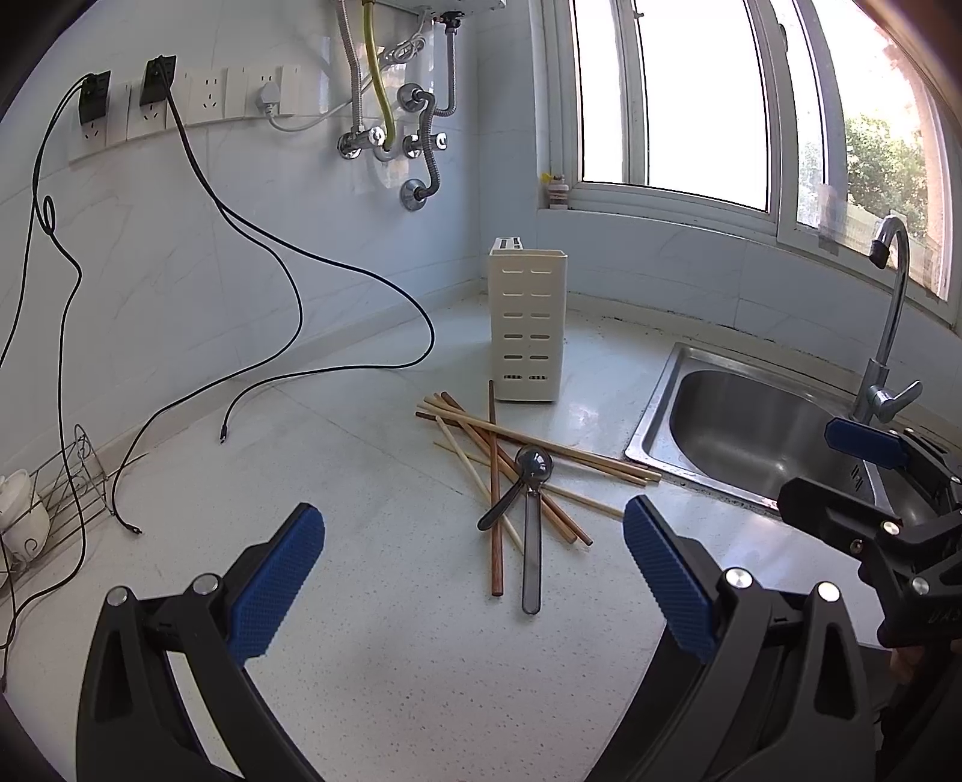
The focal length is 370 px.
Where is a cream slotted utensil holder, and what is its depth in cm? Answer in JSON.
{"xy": [528, 319], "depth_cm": 37.0}
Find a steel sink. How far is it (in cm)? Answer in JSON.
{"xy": [752, 434], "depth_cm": 51.6}
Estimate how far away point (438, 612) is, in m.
0.208
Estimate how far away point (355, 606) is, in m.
0.209
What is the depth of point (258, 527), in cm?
26.3
